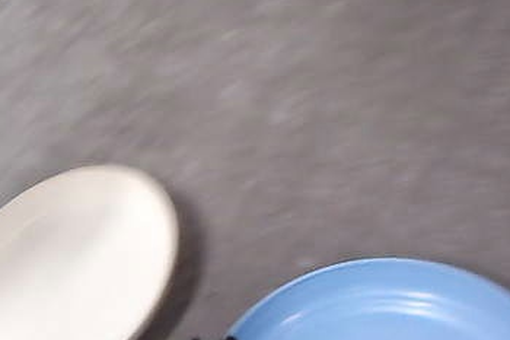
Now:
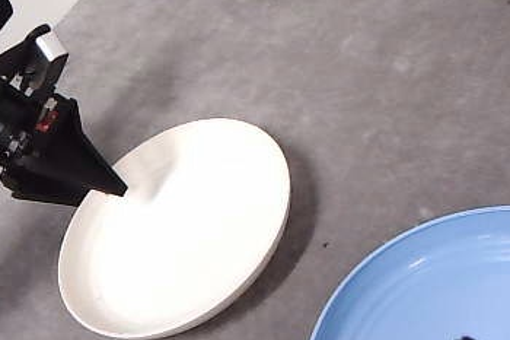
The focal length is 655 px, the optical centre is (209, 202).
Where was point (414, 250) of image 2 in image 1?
[293, 300]
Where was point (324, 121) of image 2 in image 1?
[208, 169]
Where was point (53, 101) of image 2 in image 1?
moved
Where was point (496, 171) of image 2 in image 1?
[367, 219]
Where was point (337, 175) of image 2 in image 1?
[221, 224]
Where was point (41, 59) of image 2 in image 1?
moved
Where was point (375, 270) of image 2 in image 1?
[257, 321]
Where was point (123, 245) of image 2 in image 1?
[4, 301]
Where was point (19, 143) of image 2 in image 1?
moved
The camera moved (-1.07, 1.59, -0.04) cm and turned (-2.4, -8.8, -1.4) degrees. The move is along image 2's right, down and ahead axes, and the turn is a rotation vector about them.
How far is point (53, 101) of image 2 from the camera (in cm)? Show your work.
Same point in image 1: it moved, so can't triangulate
Depth ~ 48.7 cm
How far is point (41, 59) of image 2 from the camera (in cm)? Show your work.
Same point in image 1: it moved, so can't triangulate
Depth ~ 47.9 cm
